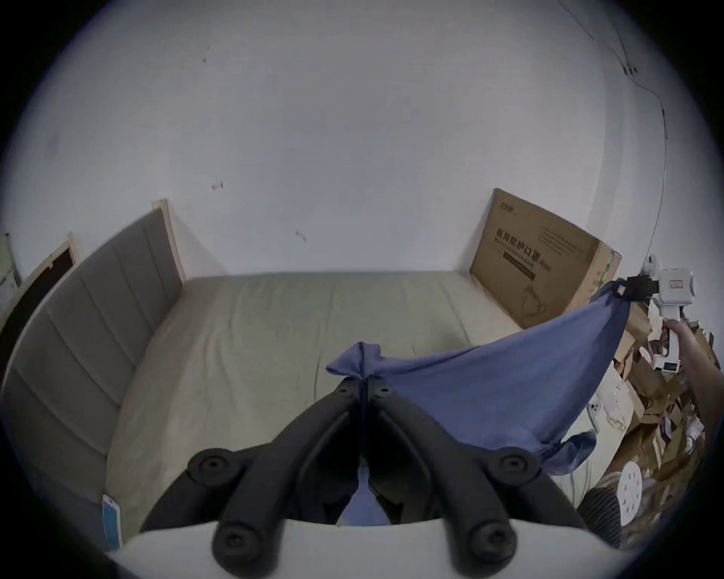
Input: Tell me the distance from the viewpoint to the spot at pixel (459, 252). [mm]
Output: Approximately 1059 millimetres
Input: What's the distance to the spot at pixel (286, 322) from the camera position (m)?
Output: Approximately 0.663 metres
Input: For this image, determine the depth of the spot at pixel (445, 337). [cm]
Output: Approximately 68.3 centimetres
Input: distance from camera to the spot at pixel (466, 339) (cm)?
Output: Approximately 68.3 centimetres
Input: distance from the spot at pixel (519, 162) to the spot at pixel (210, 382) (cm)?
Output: Approximately 156.3 centimetres
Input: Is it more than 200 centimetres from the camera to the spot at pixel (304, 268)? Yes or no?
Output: No
